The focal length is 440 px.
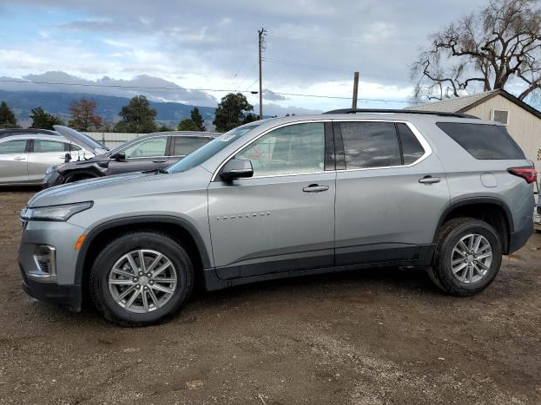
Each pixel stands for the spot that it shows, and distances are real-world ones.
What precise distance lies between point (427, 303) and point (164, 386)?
104 inches

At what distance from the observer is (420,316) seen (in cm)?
395

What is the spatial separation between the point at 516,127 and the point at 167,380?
86.8 ft

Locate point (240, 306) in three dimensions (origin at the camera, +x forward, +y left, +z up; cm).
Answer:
(409, 27, -96)

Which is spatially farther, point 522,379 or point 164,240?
point 164,240

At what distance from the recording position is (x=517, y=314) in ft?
13.3

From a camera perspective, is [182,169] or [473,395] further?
[182,169]

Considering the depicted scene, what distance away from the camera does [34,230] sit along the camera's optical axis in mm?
3401

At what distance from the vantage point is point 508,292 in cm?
470

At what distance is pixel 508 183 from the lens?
4.41 meters

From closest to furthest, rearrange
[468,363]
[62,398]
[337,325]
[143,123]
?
[62,398] < [468,363] < [337,325] < [143,123]

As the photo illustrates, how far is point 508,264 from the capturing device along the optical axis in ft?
19.4

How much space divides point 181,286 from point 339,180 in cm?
163

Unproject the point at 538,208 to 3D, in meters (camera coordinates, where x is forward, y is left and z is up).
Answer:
(8.54, -5.19, -0.12)

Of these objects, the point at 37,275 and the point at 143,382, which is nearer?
the point at 143,382

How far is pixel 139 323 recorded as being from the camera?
11.6 feet

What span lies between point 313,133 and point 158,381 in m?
2.41

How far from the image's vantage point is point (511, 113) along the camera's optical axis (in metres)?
24.1

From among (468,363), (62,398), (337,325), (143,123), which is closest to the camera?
(62,398)

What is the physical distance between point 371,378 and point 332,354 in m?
0.38

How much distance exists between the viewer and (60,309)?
3.98m

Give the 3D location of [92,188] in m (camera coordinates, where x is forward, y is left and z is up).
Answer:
(3.58, 1.44, 0.11)

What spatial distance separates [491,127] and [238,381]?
3660 mm
